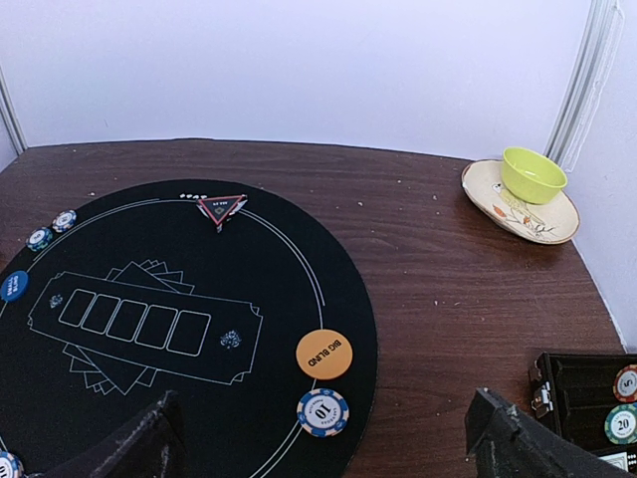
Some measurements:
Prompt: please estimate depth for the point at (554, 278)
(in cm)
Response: Estimated at 35.9 cm.

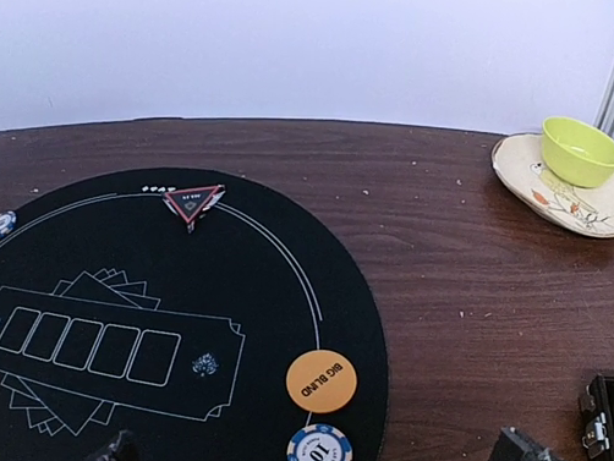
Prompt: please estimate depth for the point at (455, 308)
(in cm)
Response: Estimated at 32.3 cm.

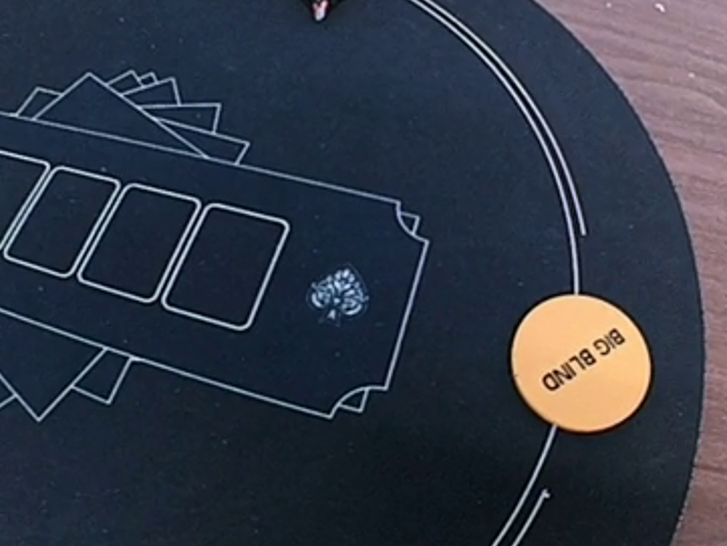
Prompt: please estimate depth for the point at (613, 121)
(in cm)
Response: Estimated at 27.8 cm.

